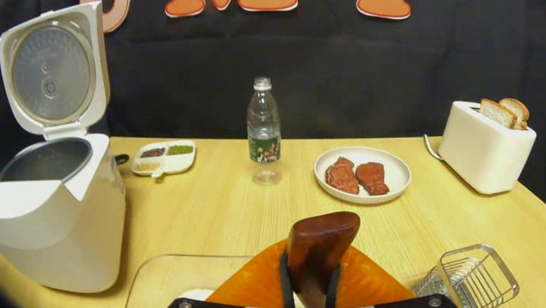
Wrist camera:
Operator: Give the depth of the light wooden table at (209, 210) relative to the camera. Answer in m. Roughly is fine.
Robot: 0.43m or so.
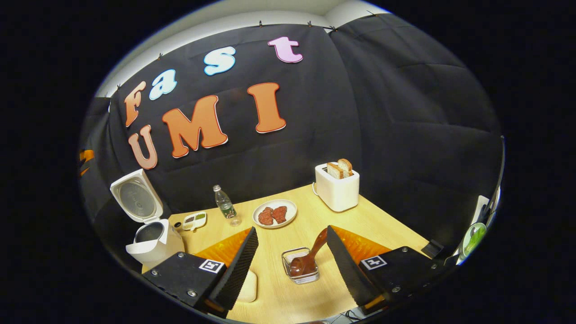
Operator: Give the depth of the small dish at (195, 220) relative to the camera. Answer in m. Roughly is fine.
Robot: 0.61m or so.
